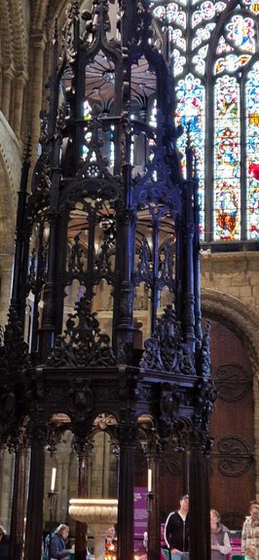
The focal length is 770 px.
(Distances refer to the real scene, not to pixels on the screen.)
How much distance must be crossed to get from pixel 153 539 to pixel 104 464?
9126mm

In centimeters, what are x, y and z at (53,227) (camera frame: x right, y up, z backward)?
(-72, 49, -727)

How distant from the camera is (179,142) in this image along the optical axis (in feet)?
60.2

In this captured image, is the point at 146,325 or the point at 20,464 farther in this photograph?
the point at 146,325

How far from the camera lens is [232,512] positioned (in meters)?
17.4

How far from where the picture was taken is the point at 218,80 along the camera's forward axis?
2039 centimetres

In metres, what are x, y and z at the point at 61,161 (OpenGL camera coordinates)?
(-0.68, 1.19, -7.72)

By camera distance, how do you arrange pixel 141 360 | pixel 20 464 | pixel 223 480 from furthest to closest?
pixel 223 480
pixel 20 464
pixel 141 360

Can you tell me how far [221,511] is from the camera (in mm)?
17467

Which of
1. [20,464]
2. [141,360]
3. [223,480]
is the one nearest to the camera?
[141,360]

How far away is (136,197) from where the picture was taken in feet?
23.9

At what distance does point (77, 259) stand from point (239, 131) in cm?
1342

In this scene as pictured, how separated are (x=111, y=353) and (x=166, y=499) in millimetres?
12673

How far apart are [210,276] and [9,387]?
1125 cm

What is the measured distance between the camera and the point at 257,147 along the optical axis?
1951 cm

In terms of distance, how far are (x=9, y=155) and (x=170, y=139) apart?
31.4 feet

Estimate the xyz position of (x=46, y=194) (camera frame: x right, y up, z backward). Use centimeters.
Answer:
(-83, 84, -762)

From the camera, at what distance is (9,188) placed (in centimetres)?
1680

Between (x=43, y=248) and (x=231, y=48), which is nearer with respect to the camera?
(x=43, y=248)

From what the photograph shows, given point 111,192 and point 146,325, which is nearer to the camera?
point 111,192

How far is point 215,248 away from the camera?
61.3 ft

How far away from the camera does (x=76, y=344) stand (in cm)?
694

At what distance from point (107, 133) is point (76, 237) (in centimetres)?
109
